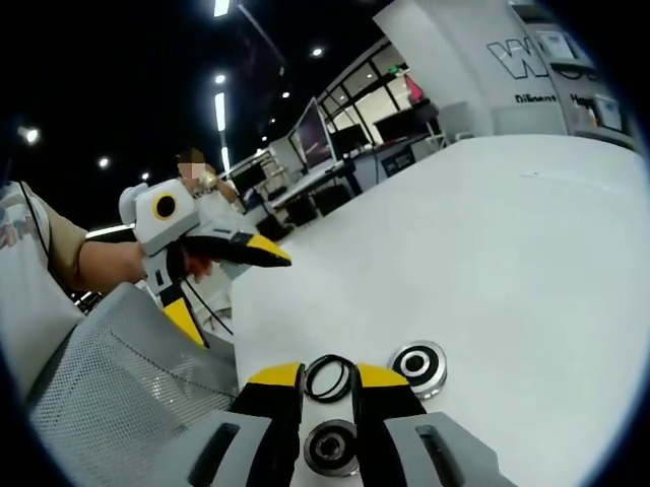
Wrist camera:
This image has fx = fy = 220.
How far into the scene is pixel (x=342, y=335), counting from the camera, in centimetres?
approx. 20.3cm
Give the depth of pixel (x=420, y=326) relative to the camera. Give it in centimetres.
approx. 16.7cm
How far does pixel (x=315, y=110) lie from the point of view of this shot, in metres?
approx. 0.562m
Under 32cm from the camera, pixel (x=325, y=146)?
no
